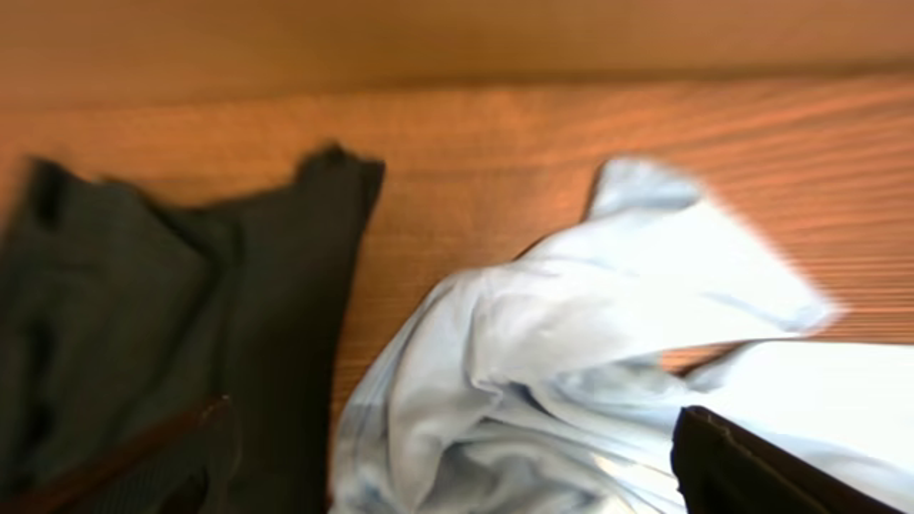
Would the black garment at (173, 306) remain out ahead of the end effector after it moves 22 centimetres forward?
Nope.
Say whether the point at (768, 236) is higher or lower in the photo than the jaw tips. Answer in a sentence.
In the photo, the point at (768, 236) appears higher than the jaw tips.
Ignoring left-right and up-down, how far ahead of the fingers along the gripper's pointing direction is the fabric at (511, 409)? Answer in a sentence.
The forward offset of the fabric at (511, 409) from the gripper's fingertips along the approach axis is 9.1 centimetres.
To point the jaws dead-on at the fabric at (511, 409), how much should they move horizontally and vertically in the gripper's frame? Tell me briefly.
Move 2.5 centimetres to the right and 8.5 centimetres down.
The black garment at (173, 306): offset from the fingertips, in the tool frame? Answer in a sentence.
Shift 14.1 centimetres to the left, 4.9 centimetres down and 12.3 centimetres forward.
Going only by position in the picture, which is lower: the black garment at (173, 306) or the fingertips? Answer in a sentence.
In the picture, the fingertips appear lower than the black garment at (173, 306).
